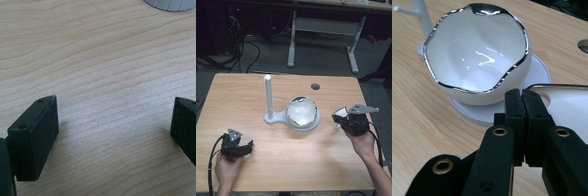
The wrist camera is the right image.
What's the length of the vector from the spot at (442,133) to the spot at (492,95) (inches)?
4 inches
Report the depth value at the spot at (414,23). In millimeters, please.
423 millimeters
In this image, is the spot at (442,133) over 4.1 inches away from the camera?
yes
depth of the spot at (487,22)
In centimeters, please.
26 centimeters
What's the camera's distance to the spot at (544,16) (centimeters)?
42 centimeters
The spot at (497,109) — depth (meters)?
0.25 meters
